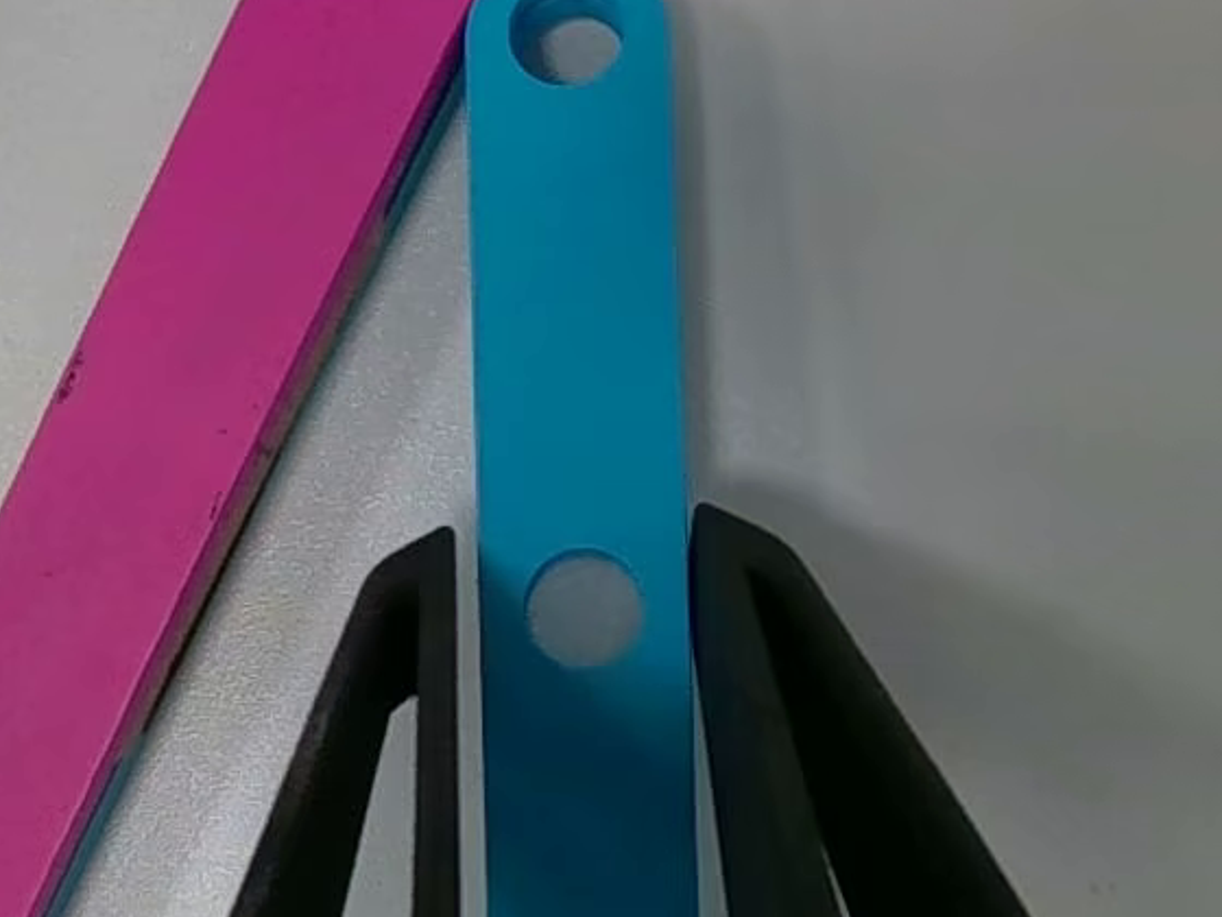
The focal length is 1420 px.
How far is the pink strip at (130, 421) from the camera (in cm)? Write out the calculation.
Actual size: about 2.0 cm
Edge pixels: (58, 387), (257, 481)
Apparent size = sqrt((257 - 58)^2 + (481 - 387)^2) = 220 px
Distance from the camera = focal length * actual size / apparent size = 1420 * 2.0 / 220 = 12.9 cm
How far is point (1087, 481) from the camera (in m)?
0.131
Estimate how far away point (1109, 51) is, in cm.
12.9
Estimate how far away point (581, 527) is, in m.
0.127
